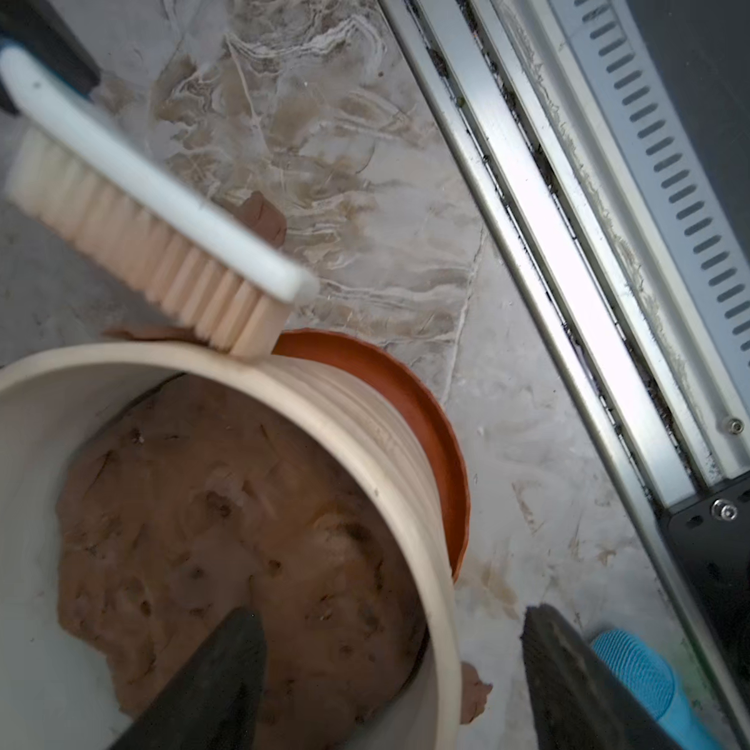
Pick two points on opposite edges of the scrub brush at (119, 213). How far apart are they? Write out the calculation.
Actual span ≈ 3.1 cm
Opposite edges: (87, 255), (157, 165)
Apparent span = sqrt((157 - 87)^2 + (255 - 165)^2) = 114 px
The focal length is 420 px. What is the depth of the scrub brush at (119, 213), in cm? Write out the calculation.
Depth = focal length * actual span / apparent span = 420 * 3.1 / 114 = 11.4 cm
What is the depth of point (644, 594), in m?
0.283
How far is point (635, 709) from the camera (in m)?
0.065
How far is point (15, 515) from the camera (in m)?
0.173
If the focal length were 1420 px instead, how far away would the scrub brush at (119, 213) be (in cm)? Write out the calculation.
Depth = focal length * actual span / apparent span = 1420 * 3.1 / 114 = 38.6 cm
